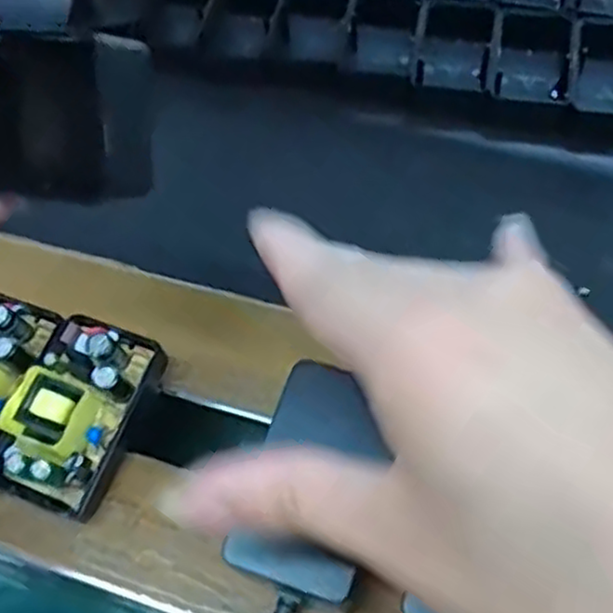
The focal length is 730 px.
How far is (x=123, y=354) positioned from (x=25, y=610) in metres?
0.176

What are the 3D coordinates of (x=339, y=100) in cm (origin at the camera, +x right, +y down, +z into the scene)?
(1.9, -11.6, 42.7)

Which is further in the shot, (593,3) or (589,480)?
(593,3)

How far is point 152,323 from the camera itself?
0.309m

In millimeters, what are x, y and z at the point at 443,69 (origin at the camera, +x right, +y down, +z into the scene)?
(78, -135, 430)

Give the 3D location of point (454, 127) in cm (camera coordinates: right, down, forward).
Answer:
(8.2, -9.8, 41.1)

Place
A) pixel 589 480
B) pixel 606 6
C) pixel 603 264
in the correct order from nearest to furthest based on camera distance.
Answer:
pixel 589 480 < pixel 603 264 < pixel 606 6

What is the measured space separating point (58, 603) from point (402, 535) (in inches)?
11.39

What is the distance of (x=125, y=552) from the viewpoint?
255mm

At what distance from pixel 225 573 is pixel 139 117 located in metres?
0.152

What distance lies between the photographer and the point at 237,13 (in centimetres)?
47.7

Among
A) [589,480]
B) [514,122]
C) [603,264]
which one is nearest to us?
[589,480]

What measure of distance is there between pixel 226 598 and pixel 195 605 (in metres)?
0.011

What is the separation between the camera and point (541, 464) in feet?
0.418

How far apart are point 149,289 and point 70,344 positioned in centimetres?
4.6

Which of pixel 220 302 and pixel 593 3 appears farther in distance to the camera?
pixel 593 3

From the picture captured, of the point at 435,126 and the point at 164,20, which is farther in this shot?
the point at 164,20

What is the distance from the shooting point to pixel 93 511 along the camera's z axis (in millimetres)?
260

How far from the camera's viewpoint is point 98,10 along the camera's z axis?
1.626 ft

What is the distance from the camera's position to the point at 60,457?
25.2cm

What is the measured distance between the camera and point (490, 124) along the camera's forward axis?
0.407 metres

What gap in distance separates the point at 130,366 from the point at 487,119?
0.246m

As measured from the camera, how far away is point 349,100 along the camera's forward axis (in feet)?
1.404
